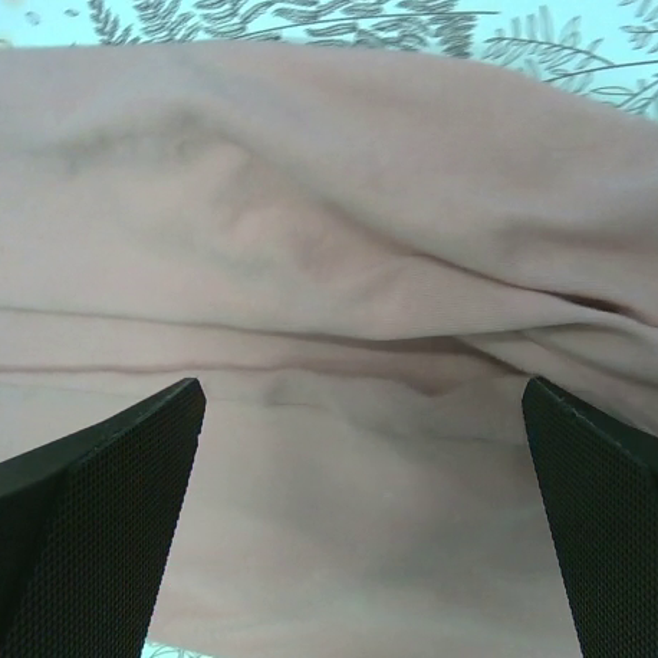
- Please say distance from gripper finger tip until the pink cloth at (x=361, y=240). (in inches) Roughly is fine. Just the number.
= 2
